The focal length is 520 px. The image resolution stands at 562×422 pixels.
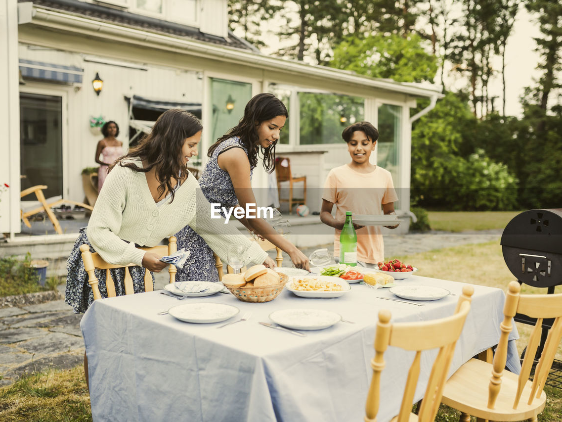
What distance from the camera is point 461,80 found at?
2613cm

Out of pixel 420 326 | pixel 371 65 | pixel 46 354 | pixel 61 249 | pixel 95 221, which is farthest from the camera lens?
pixel 371 65

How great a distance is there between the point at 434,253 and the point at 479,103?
19522mm

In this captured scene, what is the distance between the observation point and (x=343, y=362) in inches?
73.0

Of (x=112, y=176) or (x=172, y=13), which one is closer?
(x=112, y=176)

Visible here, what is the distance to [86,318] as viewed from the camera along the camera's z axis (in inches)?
92.2

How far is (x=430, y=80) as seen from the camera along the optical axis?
65.2 feet

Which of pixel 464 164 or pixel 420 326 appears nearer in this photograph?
pixel 420 326

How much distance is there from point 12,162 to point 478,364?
5.67 m

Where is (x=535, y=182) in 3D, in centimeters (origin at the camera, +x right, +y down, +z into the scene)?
(1069, -118, 2171)

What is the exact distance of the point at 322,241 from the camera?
9.88 m

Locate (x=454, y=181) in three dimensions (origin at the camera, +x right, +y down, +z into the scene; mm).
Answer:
(7065, -1208, 21122)

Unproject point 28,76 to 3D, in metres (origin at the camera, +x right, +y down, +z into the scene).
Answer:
(-4.38, -2.33, 9.16)

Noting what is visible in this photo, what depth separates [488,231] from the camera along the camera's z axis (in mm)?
13317

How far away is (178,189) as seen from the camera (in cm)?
280

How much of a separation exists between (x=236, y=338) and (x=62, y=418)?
1.78m

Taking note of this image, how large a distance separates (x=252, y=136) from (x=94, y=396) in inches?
59.2

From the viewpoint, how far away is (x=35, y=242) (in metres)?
6.42

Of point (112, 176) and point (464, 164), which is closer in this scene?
point (112, 176)

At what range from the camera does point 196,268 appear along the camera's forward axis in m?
2.97

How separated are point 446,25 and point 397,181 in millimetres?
16258

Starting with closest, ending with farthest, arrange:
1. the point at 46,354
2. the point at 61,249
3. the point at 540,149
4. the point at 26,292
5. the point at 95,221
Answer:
the point at 95,221
the point at 46,354
the point at 26,292
the point at 61,249
the point at 540,149

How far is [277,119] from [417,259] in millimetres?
6195
